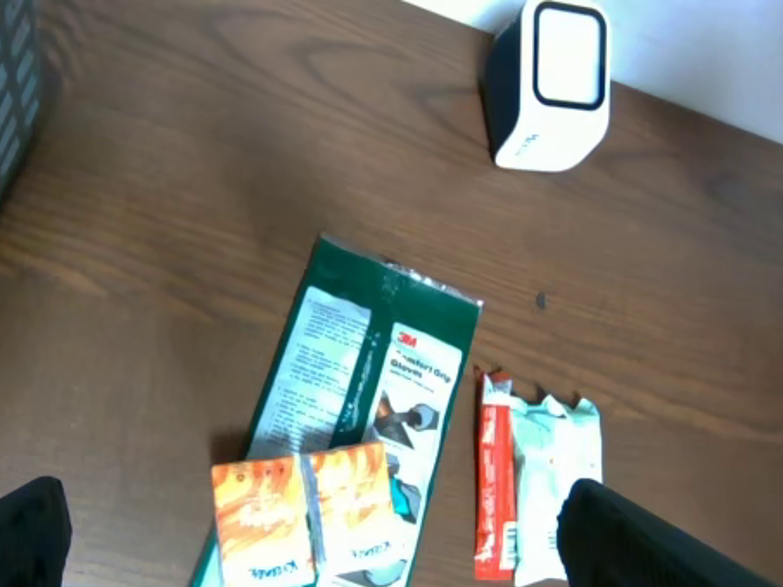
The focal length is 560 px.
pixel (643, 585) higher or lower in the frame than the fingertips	Lower.
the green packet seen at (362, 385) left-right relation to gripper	Right.
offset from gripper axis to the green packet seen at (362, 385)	0.037 metres right, 0.152 metres down.
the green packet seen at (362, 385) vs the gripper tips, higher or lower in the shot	Higher.
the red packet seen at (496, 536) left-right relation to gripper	Right.
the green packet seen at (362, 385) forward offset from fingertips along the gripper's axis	0.267 metres.
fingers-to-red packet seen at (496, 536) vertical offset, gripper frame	0.245 metres down.
